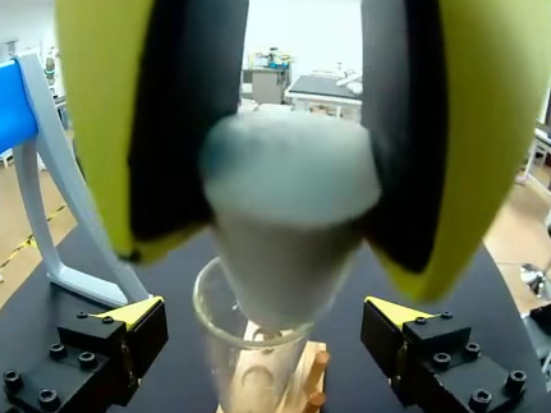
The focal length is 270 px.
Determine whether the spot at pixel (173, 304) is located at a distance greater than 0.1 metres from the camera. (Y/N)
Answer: Y.
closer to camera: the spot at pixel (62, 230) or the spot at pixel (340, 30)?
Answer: The spot at pixel (62, 230).
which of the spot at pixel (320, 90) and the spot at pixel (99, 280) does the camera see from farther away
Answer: The spot at pixel (320, 90).
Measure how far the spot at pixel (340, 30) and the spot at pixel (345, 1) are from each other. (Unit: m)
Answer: 0.60 metres.
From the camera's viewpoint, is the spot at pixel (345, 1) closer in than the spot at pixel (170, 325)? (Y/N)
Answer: N.
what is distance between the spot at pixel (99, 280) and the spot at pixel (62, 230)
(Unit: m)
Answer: 1.75 metres.
